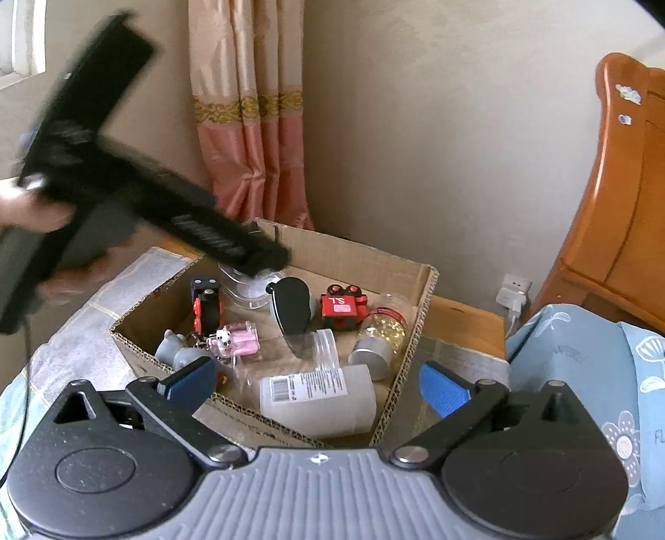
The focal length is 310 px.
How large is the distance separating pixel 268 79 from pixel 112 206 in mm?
599

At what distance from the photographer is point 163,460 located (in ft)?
0.154

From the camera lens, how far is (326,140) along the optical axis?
886mm

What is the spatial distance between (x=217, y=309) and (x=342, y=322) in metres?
0.131

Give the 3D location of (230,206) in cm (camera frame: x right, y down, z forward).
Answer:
(-23.7, -15.1, 70.6)

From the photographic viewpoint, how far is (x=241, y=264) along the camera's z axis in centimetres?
14.4

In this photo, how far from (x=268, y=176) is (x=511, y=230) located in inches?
25.36

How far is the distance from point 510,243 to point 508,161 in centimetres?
23.0

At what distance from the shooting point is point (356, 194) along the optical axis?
0.940m

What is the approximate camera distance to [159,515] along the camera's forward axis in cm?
3.3

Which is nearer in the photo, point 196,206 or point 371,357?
point 196,206

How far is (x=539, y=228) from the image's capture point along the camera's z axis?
28.28 inches

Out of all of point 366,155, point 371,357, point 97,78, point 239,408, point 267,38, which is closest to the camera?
point 97,78

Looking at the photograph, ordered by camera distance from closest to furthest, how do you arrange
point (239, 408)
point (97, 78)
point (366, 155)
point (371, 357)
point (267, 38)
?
1. point (97, 78)
2. point (239, 408)
3. point (371, 357)
4. point (267, 38)
5. point (366, 155)

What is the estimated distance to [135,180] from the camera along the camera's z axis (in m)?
0.111

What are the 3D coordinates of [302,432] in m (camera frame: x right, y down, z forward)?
(-0.021, 0.114, 0.203)

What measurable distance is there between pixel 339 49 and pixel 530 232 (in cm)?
71.2

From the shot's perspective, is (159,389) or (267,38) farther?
(267,38)

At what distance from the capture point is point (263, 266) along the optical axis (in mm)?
150

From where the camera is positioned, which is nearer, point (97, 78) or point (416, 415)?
point (97, 78)

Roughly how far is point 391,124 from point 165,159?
0.573m

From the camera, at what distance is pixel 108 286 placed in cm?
38.6

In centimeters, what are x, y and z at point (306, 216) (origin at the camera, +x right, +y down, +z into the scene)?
(-6.8, -14.3, 84.0)
